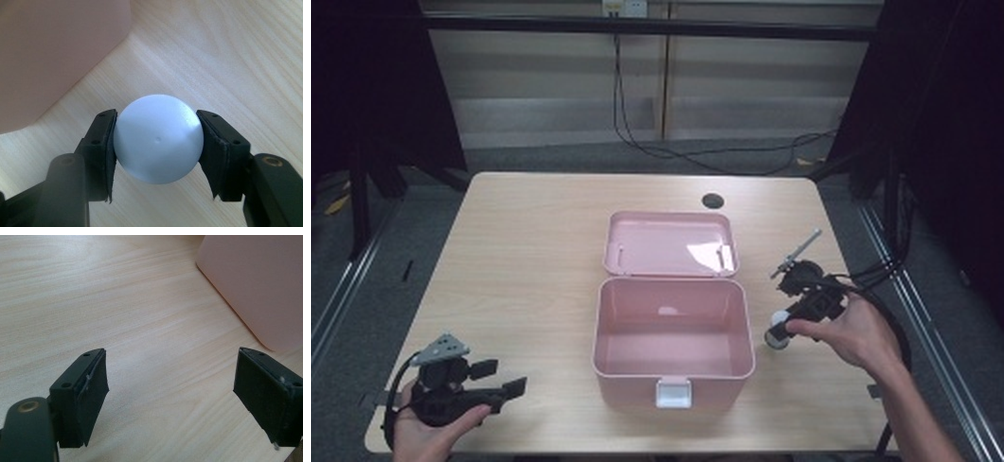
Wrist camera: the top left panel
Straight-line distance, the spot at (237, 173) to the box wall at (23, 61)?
101 millimeters.

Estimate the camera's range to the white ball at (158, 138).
81 millimeters.

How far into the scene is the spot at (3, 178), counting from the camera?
187 millimeters.

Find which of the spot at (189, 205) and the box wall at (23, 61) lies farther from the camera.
The spot at (189, 205).

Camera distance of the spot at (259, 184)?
62 millimeters.

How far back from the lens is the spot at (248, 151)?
72 millimeters.

